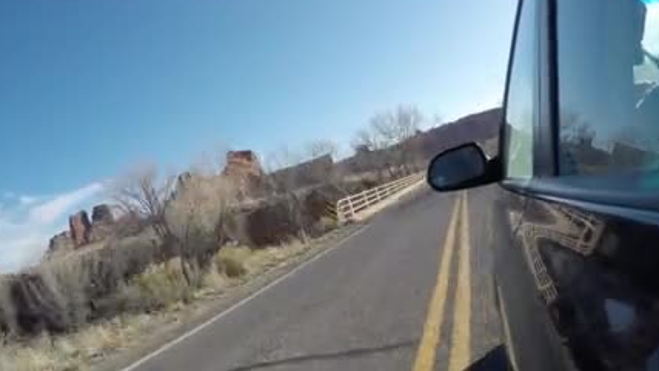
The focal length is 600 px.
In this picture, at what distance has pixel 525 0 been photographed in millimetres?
2472

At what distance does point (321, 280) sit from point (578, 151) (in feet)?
28.2

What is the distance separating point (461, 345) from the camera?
14.9 feet

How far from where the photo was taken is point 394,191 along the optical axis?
1421 inches

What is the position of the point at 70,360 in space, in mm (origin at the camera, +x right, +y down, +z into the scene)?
(-3626, 2456, 8747)

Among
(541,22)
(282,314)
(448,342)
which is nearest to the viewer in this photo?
(541,22)

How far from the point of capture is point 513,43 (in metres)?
2.99

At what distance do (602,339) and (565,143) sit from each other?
2.72 ft

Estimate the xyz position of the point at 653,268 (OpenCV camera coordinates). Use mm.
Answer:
(396, 102, 720)

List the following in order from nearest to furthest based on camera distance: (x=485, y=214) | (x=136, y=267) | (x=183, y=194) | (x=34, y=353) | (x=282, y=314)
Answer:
(x=282, y=314) < (x=34, y=353) < (x=485, y=214) < (x=136, y=267) < (x=183, y=194)

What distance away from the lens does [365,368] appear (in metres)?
4.62

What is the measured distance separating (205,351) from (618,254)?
6.45m

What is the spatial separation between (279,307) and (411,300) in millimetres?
2594

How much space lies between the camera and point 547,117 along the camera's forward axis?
1.82m

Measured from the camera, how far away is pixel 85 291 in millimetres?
19712

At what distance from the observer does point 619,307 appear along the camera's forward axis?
0.84 m

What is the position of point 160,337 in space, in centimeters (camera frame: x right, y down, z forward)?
(-246, 223, 907)

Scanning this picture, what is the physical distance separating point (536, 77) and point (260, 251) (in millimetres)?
18354

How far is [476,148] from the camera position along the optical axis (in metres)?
2.99

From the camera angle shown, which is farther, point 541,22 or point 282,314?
point 282,314

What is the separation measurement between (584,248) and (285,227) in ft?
90.4

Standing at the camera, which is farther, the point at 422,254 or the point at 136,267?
the point at 136,267

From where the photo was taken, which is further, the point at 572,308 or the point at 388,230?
the point at 388,230
